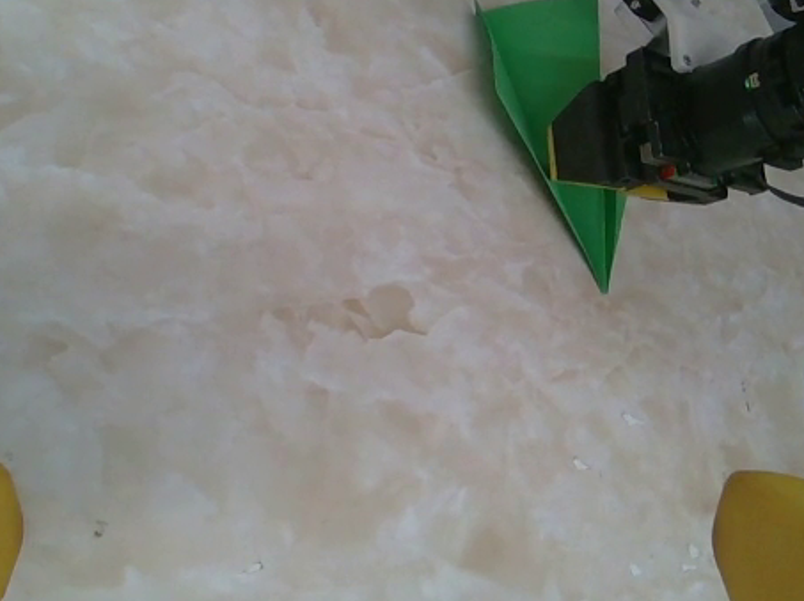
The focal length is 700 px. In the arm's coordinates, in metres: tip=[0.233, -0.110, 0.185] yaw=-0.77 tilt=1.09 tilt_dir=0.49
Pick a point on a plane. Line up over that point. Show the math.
Plane: at (542, 66)
Going straight down, the gripper lands at: (92, 597)
Error right in the image ≈ 0.198 m
Error up in the image ≈ 0.298 m
Image right, in the arm's axes = (cos(yaw), sin(yaw)) = (cos(-0.77), sin(-0.77)) = (0.718, -0.696)
Image up, in the arm's axes = (-sin(yaw), cos(yaw)) = (0.696, 0.718)
Move = error right × image right + error up × image up = 0.198 × (0.718, -0.696) + 0.298 × (0.696, 0.718) = (0.350, 0.076) m
New position = tip + move = (0.233, -0.110) + (0.350, 0.076) = (0.583, -0.034) m
Length of the move = √(0.350² + 0.076²) = 0.358 m
Lined up already (within 0.02 m)? 0.358 ≥ 0.02, so no
